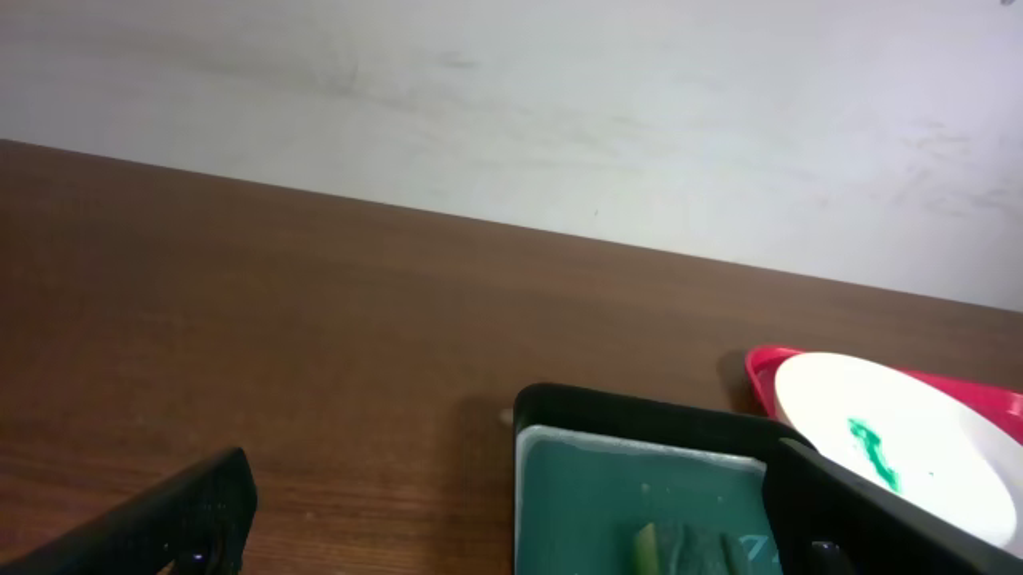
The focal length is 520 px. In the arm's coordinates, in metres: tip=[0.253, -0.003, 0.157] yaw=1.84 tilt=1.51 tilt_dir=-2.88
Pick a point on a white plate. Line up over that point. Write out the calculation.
White plate: pixel (886, 425)
Spot straight below the gripper: below the image
Offset right in the image: about 0.337 m
Offset up in the image: about 0.239 m
Image right, in the arm's axes = (cos(yaw), sin(yaw)) = (cos(1.84), sin(1.84)) = (-0.266, 0.964)
Image up, in the arm's axes = (-sin(yaw), cos(yaw)) = (-0.964, -0.266)
Move = offset right * image right + offset up * image up = 0.337 * (-0.266, 0.964) + 0.239 * (-0.964, -0.266) = (-0.320, 0.261) m
New position = tip + move = (0.253, -0.003) + (-0.320, 0.261) = (-0.067, 0.258) m
Distance to move = sqrt((-0.320)^2 + 0.261^2) = 0.413 m
Lined up already (within 0.02 m)? 0.413 >= 0.02, so no
